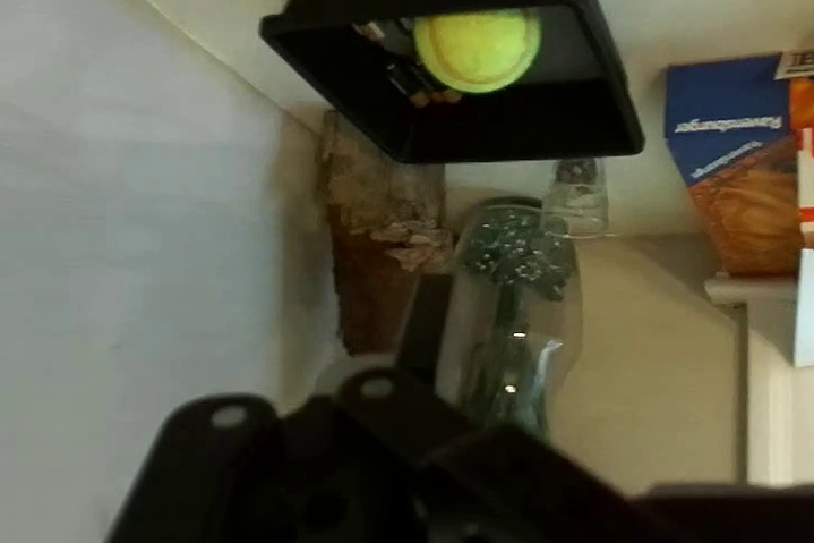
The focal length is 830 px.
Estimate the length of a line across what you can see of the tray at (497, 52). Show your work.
True span ~ 17.2 cm
Endpoints: (302, 77), (613, 38)
Apparent span = sqrt((613 - 302)**2 + (77 - 38)**2) = 313 px
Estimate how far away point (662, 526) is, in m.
0.080
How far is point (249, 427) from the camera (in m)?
0.104
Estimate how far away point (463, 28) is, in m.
0.390
